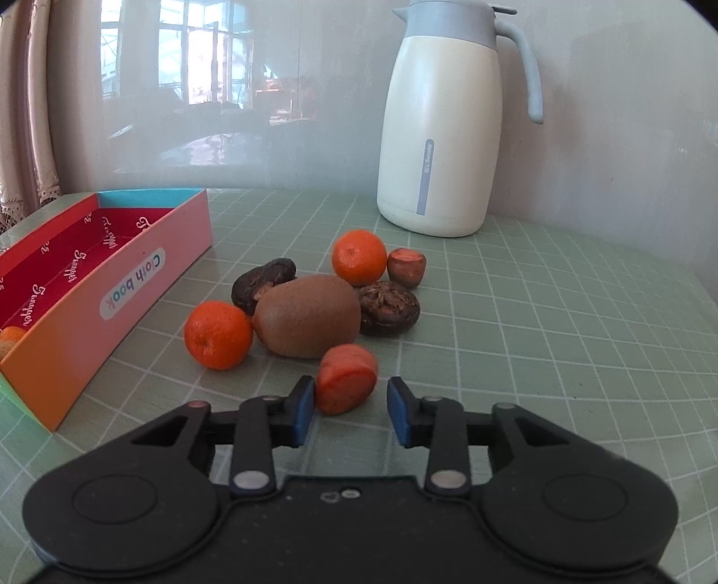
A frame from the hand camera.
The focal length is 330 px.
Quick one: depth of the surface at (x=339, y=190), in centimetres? 45.6 centimetres
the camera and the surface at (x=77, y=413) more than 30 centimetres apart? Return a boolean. false
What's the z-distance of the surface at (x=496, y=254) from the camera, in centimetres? 30.8 centimetres
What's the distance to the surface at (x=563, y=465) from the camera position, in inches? 2.1 inches
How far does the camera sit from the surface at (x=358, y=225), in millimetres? 345 millimetres
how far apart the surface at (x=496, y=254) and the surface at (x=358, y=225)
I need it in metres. 0.145 metres
